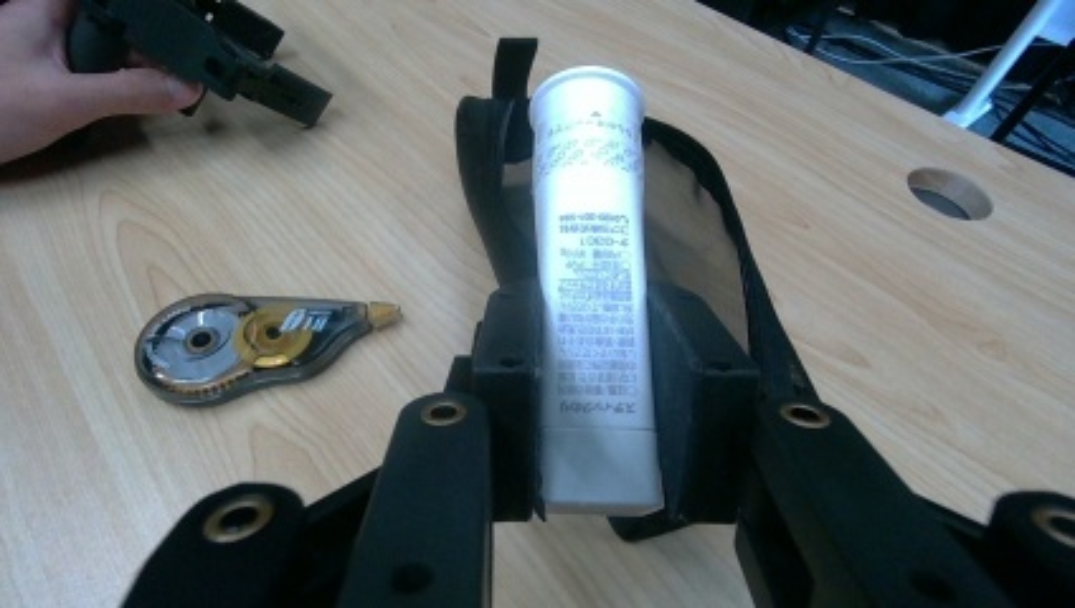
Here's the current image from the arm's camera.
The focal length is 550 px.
estimated width of the white tube located at (586, 229) (centimetres) = 2.0
the correction tape dispenser located at (239, 343) distance to camera (centimetres) = 22.1
estimated 3D distance, the correction tape dispenser located at (239, 343) to the wooden table located at (888, 330) (centimetres) = 29.6
the white tube located at (586, 229) distance from lens (centimetres) = 11.2
